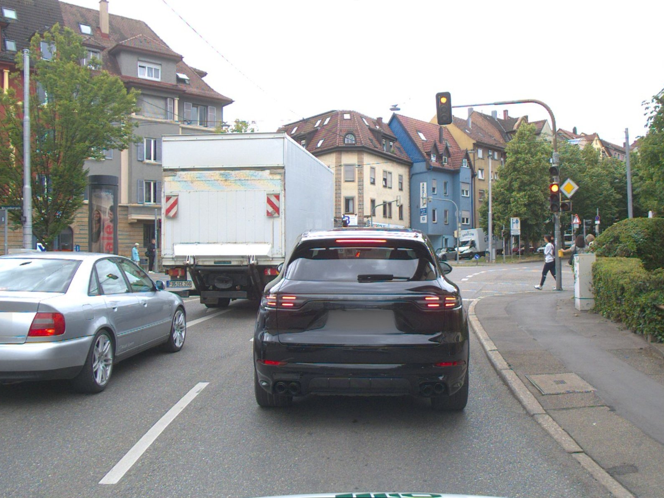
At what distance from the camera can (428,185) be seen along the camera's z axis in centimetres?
7768

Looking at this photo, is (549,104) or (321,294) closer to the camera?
(321,294)

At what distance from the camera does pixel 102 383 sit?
6.88 metres

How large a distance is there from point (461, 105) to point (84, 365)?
59.5 feet

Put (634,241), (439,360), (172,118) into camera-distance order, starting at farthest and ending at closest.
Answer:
(172,118) → (634,241) → (439,360)

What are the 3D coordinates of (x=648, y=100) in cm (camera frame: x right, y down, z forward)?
(767, -343, 1601)

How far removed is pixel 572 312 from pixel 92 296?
9.15 m

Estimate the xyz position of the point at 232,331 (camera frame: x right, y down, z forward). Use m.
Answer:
(-1.71, 1.35, 11.59)

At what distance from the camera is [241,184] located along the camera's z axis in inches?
523

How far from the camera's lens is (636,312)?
30.8 feet

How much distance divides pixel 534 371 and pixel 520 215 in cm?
5773

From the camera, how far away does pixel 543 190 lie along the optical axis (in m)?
63.5

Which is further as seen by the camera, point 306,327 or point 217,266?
point 217,266

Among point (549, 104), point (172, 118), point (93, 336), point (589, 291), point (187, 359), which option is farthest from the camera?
point (172, 118)

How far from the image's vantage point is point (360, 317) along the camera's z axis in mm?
5620

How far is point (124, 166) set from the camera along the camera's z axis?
2096 inches

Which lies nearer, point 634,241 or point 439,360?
point 439,360

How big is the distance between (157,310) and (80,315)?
6.52 ft

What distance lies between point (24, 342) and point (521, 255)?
65.4 m

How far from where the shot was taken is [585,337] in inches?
374

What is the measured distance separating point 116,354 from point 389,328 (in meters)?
3.34

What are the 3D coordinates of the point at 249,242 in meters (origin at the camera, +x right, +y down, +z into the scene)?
(-1.61, -0.11, 13.22)

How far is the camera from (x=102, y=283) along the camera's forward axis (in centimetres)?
722
